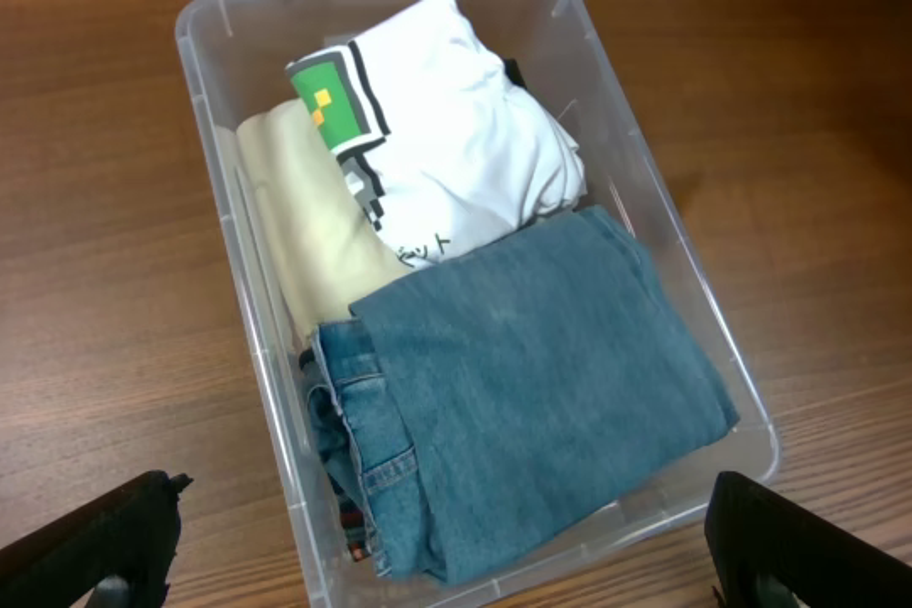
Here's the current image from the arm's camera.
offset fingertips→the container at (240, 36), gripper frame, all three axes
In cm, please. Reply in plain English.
Approximately 14.2 cm to the left, 7.3 cm up and 34.2 cm forward.
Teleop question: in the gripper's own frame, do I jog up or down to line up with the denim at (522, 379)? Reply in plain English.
To aim directly at the denim at (522, 379), the end effector must shift, in its own frame, down.
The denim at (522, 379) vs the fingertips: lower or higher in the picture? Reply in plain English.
In the picture, the denim at (522, 379) appears higher than the fingertips.
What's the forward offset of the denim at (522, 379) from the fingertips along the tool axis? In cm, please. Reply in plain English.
Around 20.0 cm to go.
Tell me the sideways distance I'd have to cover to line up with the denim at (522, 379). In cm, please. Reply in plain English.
4.3 cm to the right, roughly.
